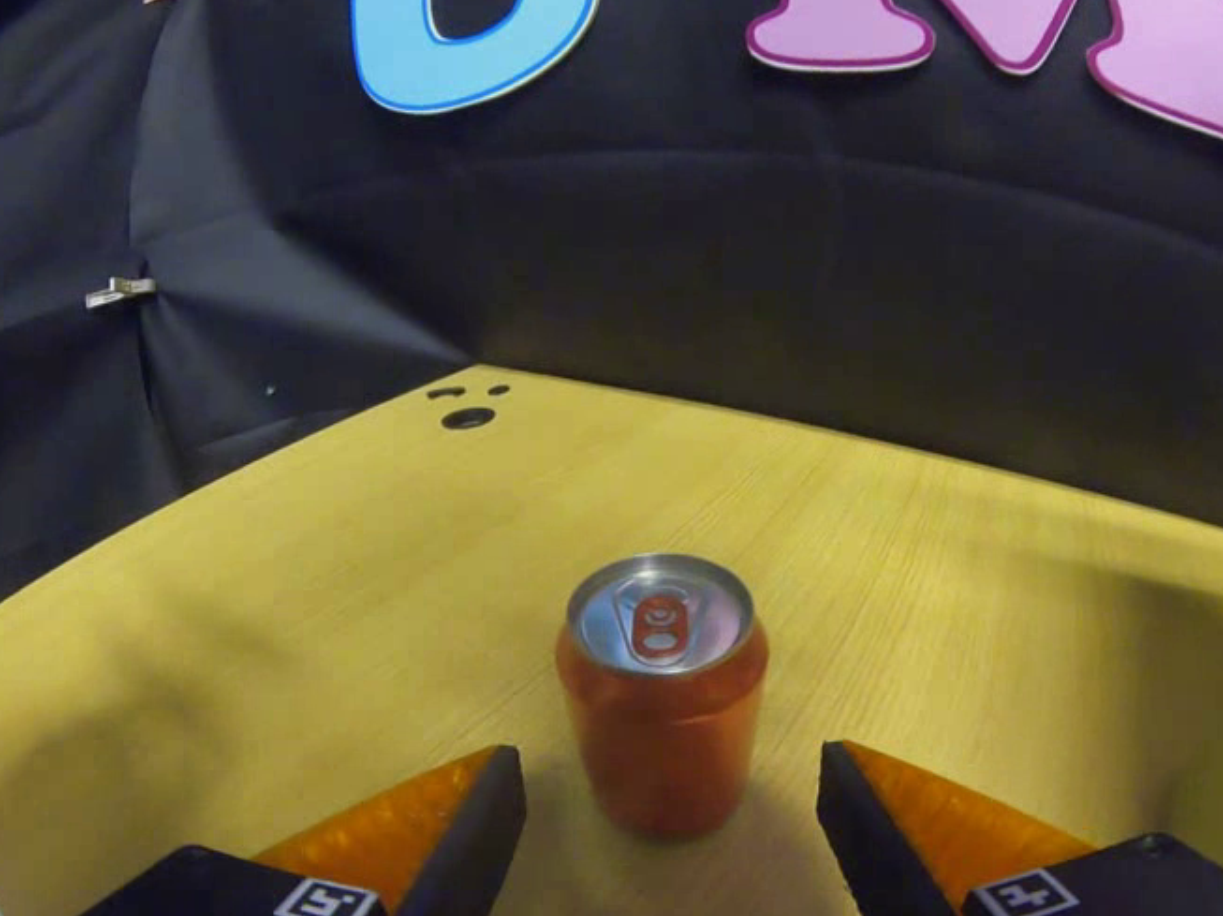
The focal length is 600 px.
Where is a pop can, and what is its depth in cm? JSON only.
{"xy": [658, 650], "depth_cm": 15.4}
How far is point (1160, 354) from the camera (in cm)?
29.6
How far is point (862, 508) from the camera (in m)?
0.425
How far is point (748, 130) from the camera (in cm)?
33.2
